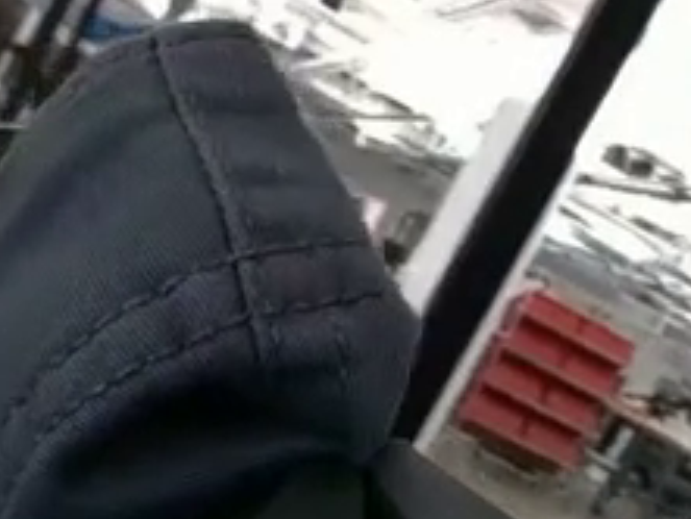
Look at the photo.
Q1. quick check: the spot at (326,39) or the spot at (189,367) closer to cam?
A1. spot at (189,367)

Q2. Which is the more distant of the spot at (376,10) and the spot at (517,192)?
A2. spot at (376,10)

Q3. What's the distance from my viewpoint to the spot at (220,245) (meters)?
A3. 0.109

Q4. What is the distance between the spot at (220,245) and the spot at (189,367), measured point to point (meters)?
A4. 0.014

